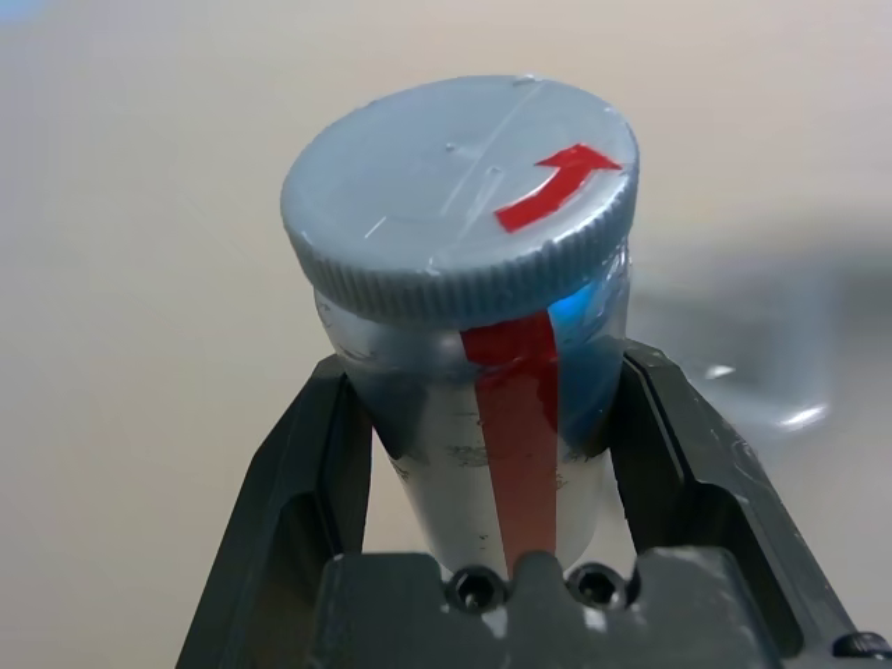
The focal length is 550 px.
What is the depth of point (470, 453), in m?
0.097
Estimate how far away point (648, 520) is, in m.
0.092
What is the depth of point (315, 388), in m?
0.101
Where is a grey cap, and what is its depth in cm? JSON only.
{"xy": [460, 202], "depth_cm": 7.6}
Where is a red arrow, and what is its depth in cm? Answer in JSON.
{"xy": [577, 160], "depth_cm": 7.7}
